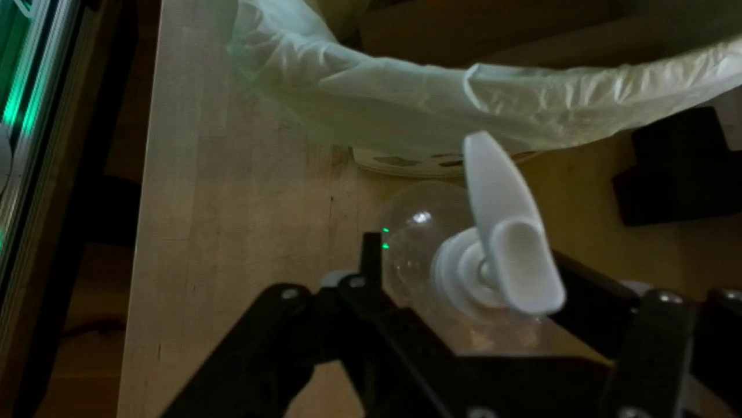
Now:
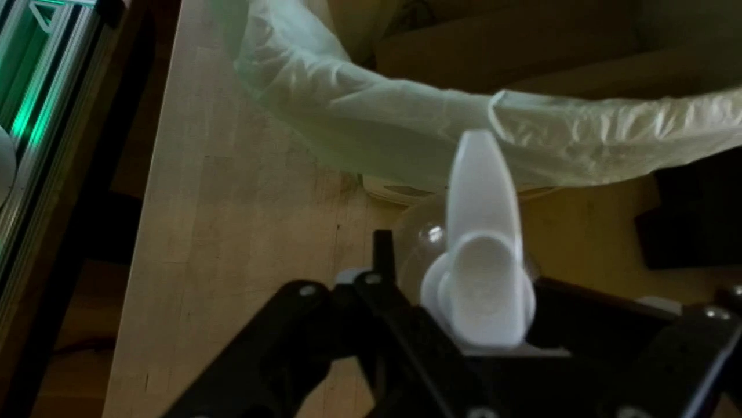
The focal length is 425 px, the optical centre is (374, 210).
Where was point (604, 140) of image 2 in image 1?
[569, 106]
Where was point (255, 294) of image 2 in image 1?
[256, 266]
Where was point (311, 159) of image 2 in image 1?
[302, 135]
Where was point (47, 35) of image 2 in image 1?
[29, 20]
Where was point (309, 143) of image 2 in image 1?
[301, 119]
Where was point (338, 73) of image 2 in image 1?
[325, 53]
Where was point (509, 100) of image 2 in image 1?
[482, 73]
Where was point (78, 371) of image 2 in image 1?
[85, 353]
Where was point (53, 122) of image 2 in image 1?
[43, 108]
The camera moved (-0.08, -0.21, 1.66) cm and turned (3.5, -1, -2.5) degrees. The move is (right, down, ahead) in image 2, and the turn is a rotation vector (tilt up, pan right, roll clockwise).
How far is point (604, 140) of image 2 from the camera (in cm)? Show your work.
In image 1: (569, 106)
Lens distortion: small
Corrected for the turn = (569, 106) rotated by (-3.5, 1, 2.5) degrees = (579, 141)
Parallax in x = 579 - 604 = -25 px
Pixels from centre = 579 - 374 = 205 px
Depth = (focal length * move right - pixels from centre * move ahead) / parallax = (425 * (-0.08) - 205 * 1.66) / (-25) = (-34 - 340.3) / (-25) = -374.3 / (-25) = 15.0 cm
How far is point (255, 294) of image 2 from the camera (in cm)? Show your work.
In image 1: (256, 266)
Lens distortion: small
Corrected for the turn = (256, 266) rotated by (-3.5, 1, 2.5) degrees = (260, 287)
Parallax in y = 287 - 294 = -7 px, too small to triangulate
Depth by eye ~ 33.6 cm
